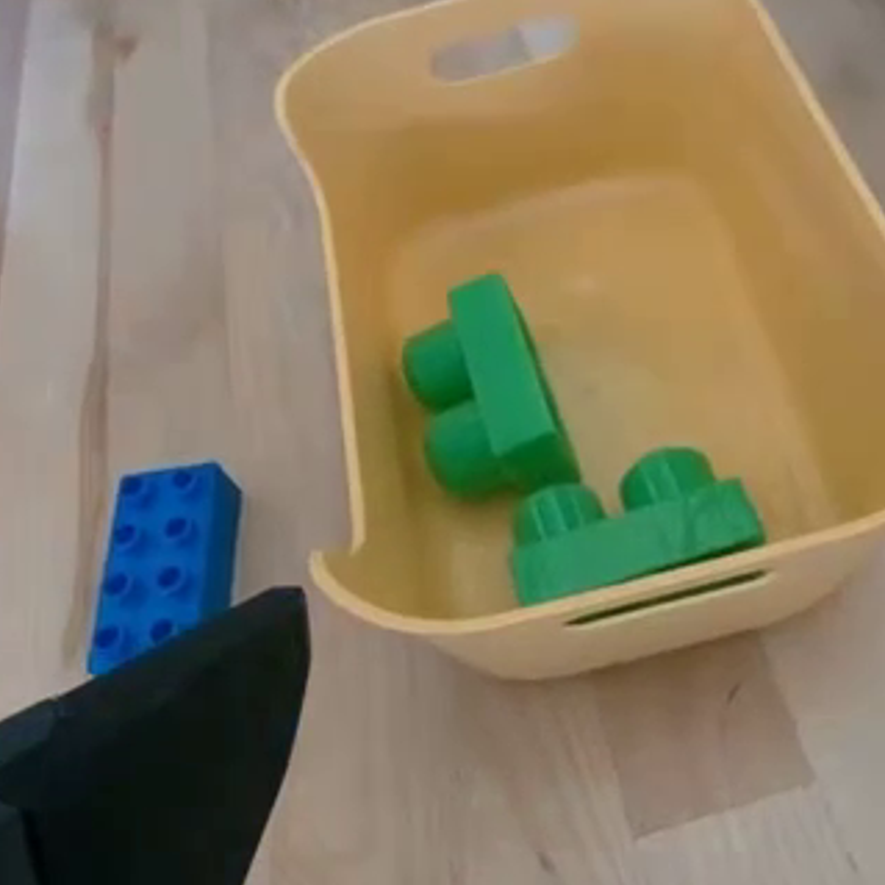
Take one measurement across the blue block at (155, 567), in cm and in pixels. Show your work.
Physical size ~ 3.5 cm
Edges: (107, 559), (232, 581)
Size in pixels = sqrt((232 - 107)**2 + (581 - 559)**2) = 127 px
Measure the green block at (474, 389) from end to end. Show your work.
Physical size ~ 5.3 cm
Edges: (449, 321), (512, 487)
Size in pixels = sqrt((512 - 449)**2 + (487 - 321)**2) = 178 px
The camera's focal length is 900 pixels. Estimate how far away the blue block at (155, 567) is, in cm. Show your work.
Depth = focal length * physical size / size in pixels = 900 * 3.5 / 127 = 24.8 cm
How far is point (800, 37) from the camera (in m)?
0.35
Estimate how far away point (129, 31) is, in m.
0.42
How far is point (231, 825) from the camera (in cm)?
8.5
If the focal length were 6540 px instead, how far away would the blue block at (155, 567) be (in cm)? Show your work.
Depth = focal length * physical size / size in pixels = 6540 * 3.5 / 127 = 180.2 cm
